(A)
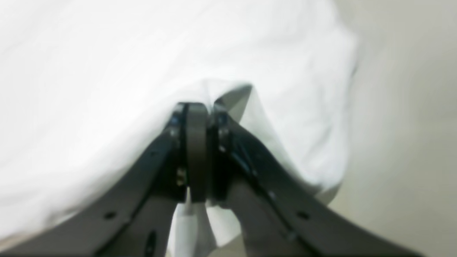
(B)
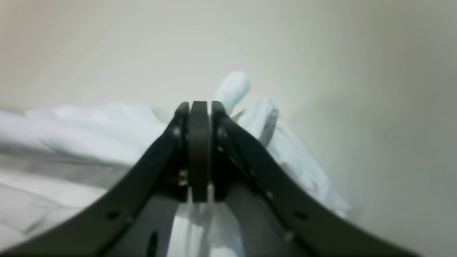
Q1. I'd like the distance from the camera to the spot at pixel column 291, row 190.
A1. Approx. 6.7 cm.

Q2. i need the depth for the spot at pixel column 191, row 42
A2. Approx. 30.2 cm.

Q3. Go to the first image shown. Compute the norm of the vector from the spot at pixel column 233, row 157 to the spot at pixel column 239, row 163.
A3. Approx. 0.4 cm.

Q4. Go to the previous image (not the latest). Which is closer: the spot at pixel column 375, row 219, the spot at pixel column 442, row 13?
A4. The spot at pixel column 375, row 219.

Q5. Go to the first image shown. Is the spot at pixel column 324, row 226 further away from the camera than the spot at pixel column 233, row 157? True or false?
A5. False.

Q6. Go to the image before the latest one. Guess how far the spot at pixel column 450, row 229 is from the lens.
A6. Approx. 19.3 cm.

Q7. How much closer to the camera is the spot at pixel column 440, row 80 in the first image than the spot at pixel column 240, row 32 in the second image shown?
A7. 7.6 cm.

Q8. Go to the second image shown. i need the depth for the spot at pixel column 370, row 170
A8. Approx. 23.7 cm.

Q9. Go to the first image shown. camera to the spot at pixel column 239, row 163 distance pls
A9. Approx. 8.1 cm.

